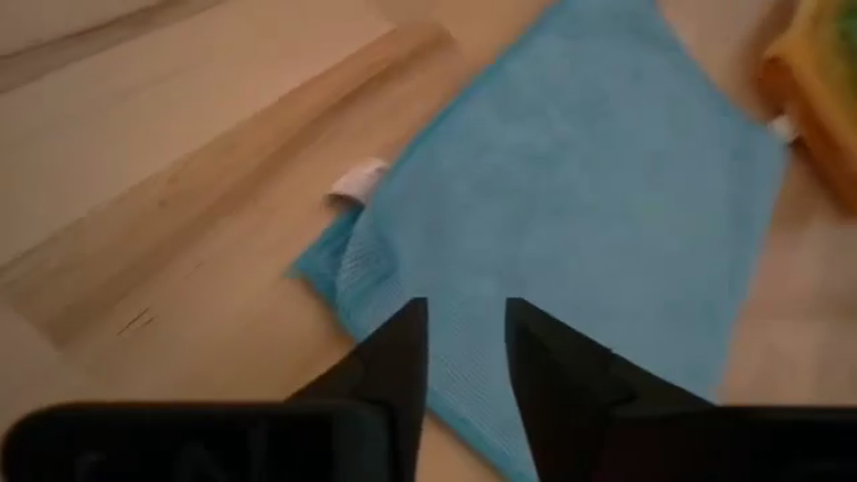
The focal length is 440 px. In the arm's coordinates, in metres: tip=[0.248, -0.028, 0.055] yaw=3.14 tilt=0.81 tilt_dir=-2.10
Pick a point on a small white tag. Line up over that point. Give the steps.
Small white tag: at (355, 186)
Spot straight below the gripper: (381, 344)
Error right in the picture ≈ -0.014 m
Error up in the picture ≈ 0.060 m
Picture right, in the arm's axes = (cos(yaw), sin(yaw)) = (cos(3.14), sin(3.14)) = (-1.000, 0.002)
Picture up, in the arm's axes = (-sin(yaw), cos(yaw)) = (-0.002, -1.000)
Move = error right · picture right + error up · picture up = -0.014 · (-1.000, 0.002) + 0.060 · (-0.002, -1.000) = (0.014, -0.060) m
Goal = tip + move = (0.248, -0.028) + (0.014, -0.060) = (0.262, -0.088) m
Length of the move = √(0.014² + (-0.060)²) = 0.062 m
Lined up before moving (within 0.02 m)? 0.062 ≥ 0.02, so no
